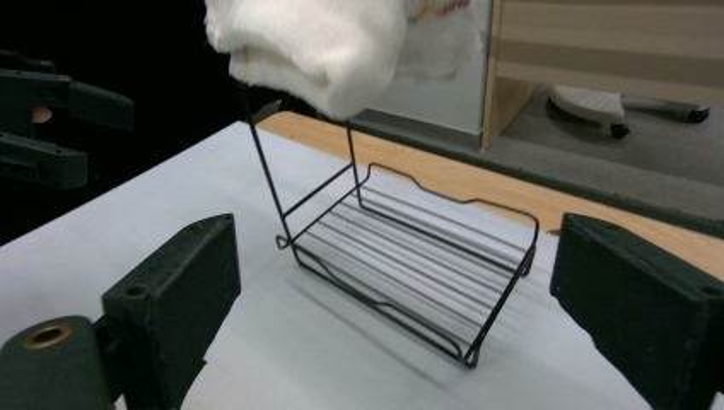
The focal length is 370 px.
camera to point (400, 246) distance pls
Give it in centimetres. 39
what is distance of point (147, 190) to the camera
Give it in centimetres. 53
So how far is point (103, 269) from point (400, 246) (centimetres)? 33
Distance, point (147, 190) to point (692, 376) (centimetres)? 59
